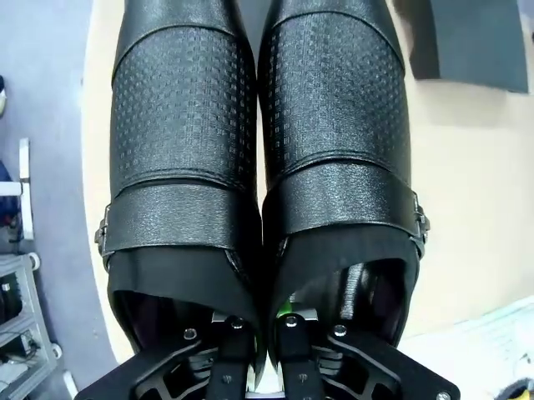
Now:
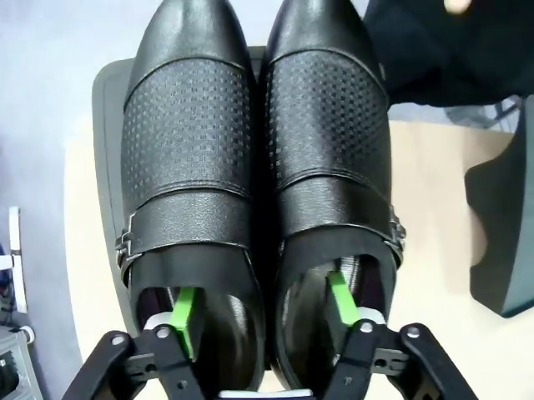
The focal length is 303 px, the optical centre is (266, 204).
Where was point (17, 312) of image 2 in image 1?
[23, 240]
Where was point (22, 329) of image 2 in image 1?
[28, 255]
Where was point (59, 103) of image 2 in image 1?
[69, 44]
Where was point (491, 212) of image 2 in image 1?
[412, 13]
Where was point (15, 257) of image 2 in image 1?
[24, 184]
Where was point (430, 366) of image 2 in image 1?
on the gripper
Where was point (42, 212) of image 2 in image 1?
[52, 141]
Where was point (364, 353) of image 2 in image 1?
on the gripper
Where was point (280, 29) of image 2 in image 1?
out of view
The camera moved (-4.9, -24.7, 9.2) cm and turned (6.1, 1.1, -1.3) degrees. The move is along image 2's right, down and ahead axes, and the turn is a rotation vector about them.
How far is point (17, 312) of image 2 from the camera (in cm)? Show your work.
Match in image 1: (23, 240)
Lens distortion: too large to triangulate
Estimated depth: about 107.5 cm
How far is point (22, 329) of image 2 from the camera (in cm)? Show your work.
Match in image 1: (28, 255)
Lens distortion: too large to triangulate
Estimated depth: about 102.6 cm
